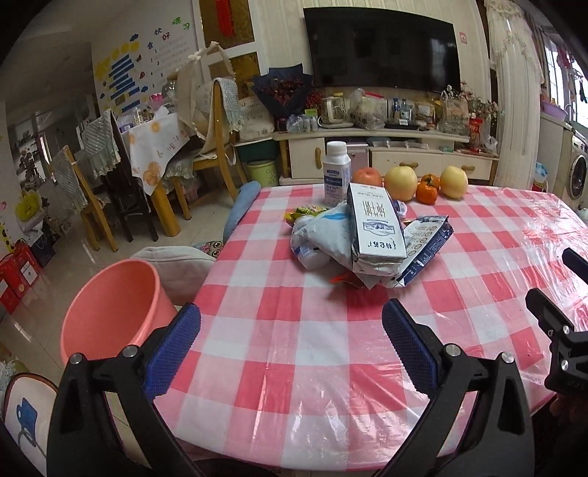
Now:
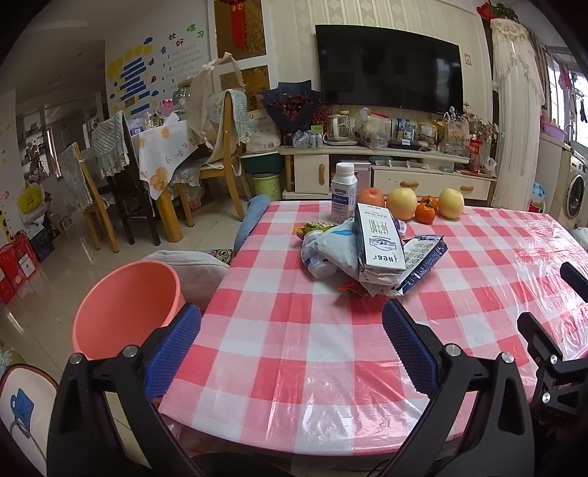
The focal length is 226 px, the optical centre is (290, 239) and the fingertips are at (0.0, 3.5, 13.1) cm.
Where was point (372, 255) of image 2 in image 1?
[366, 241]
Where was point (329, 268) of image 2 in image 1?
[320, 257]
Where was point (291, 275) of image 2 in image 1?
[280, 267]
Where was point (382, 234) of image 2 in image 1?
[378, 217]
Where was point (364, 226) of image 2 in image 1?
[357, 208]
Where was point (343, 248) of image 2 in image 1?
[335, 235]
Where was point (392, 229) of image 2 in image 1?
[390, 211]
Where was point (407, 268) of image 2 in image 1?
[408, 254]
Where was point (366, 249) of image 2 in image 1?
[359, 235]
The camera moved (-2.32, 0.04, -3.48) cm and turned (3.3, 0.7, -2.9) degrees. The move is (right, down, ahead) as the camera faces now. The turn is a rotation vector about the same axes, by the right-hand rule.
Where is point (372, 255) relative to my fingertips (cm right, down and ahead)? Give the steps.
Same point in image 1: (366, 241)
Lens distortion: small
Without the rotation = (366, 241) rotated by (-3.3, -0.7, 2.9) degrees = (363, 258)
Shift in x = 363 - 372 = -9 px, too small to triangulate
Depth ~ 25.9 cm
Right of the camera ~ 9.8 cm
Down from the camera ~ 1.9 cm
From the fingertips = (right, down, depth) - fingertips = (9.8, 1.9, 25.9) - (0.0, 3.5, 13.1) = (9.8, -1.6, 12.8) cm
Would the fingertips close on that exact spot? no
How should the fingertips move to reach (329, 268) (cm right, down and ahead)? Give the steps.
Same point in image 1: (320, 257)
Lens distortion: small
Without the rotation = (320, 257) rotated by (-3.3, -0.7, 2.9) degrees = (316, 272)
Shift in x = 316 - 329 = -13 px
Pixels from centre = 316 - 290 = 26 px
Depth = (focal length * move right - pixels from centre * move ahead) / shift = (226 * (-2.32) - 26 * (-3.48)) / (-13) = (-524.32 - (-90.48)) / (-13) = -433.84 / (-13) = 33.4 cm
Right of the camera = (x - centre x) * depth / focal length = (329 - 290) * 33.4 / 226 = 5.8 cm
Down from the camera = (y - centre y) * depth / focal length = (268 - 239) * 33.4 / 226 = 4.3 cm
From the fingertips = (right, down, depth) - fingertips = (5.8, 4.3, 33.4) - (0.0, 3.5, 13.1) = (5.8, 0.8, 20.3) cm
Would the fingertips close on that exact spot? no
